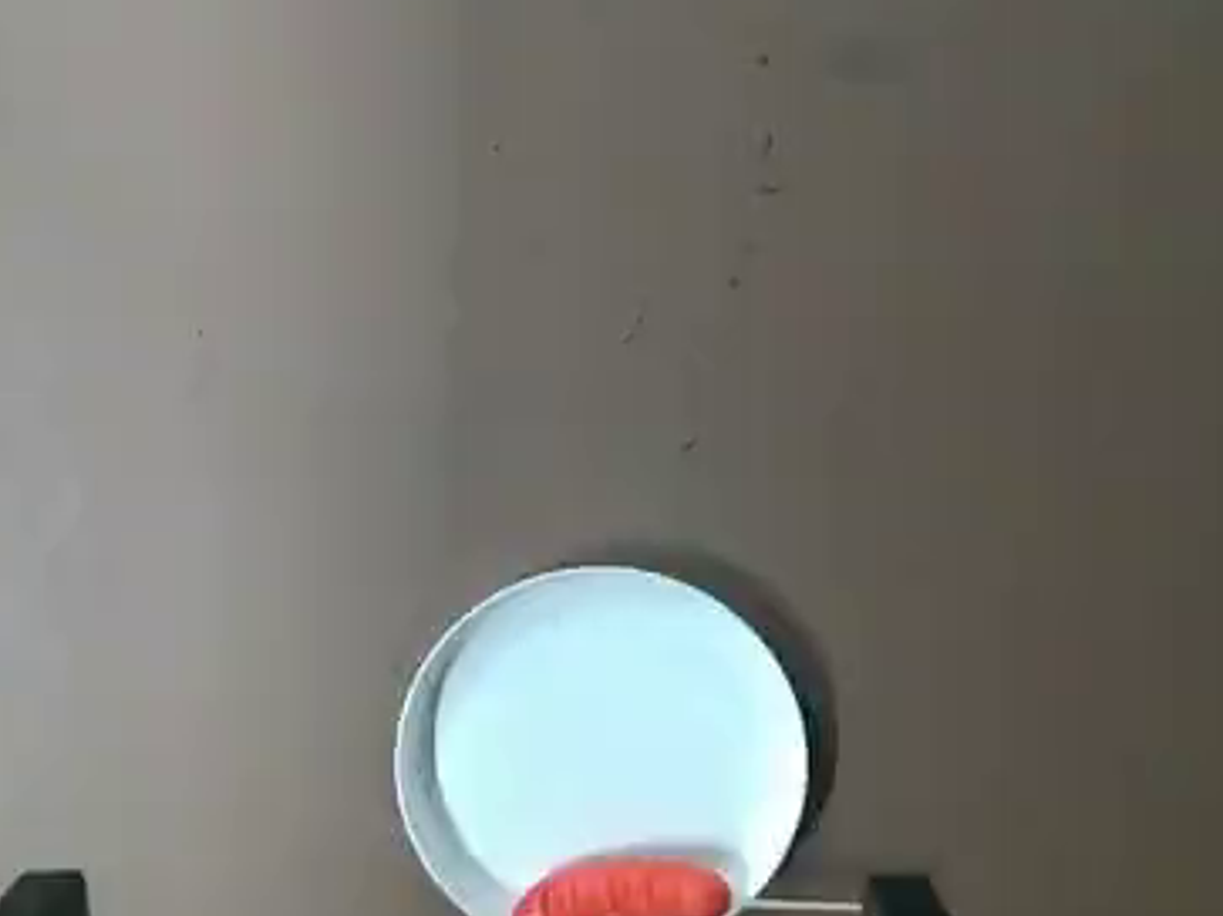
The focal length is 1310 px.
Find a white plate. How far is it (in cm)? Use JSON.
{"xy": [601, 712], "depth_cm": 59.2}
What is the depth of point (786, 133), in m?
0.568
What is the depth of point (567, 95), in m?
0.570
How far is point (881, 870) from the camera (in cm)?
59.9
